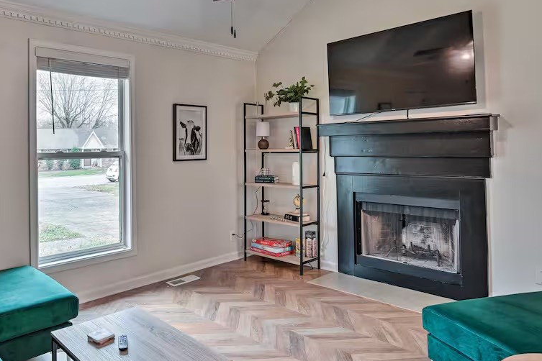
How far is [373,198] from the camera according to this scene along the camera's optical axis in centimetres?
409

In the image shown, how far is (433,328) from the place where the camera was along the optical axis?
2.39 metres

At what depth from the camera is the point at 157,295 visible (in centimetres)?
367

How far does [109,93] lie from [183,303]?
2022 millimetres

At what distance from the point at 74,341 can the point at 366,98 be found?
3.19 m

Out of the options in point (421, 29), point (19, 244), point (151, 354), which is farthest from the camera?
point (421, 29)

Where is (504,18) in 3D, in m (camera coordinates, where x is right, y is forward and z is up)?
(1.78, 3.31, 1.26)

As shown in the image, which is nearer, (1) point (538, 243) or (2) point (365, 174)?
(1) point (538, 243)

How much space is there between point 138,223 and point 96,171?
651 mm

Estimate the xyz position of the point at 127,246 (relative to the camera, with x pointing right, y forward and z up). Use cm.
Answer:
(-140, 380, -63)

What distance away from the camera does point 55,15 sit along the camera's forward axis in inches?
123

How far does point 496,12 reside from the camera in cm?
335

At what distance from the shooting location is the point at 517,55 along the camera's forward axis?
327 centimetres

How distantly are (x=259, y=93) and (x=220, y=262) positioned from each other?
2.11m

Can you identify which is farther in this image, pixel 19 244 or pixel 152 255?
pixel 152 255

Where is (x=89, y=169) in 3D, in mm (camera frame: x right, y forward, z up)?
(-1648, 3503, 102)

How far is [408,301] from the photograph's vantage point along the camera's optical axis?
3.70 meters

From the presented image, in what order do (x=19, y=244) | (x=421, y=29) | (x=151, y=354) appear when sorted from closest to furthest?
(x=151, y=354) → (x=19, y=244) → (x=421, y=29)

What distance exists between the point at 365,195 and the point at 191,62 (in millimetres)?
2275

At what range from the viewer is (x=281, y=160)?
486 cm

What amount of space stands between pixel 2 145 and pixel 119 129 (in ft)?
3.42

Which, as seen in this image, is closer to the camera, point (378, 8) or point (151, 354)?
point (151, 354)

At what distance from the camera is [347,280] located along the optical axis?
13.7 feet
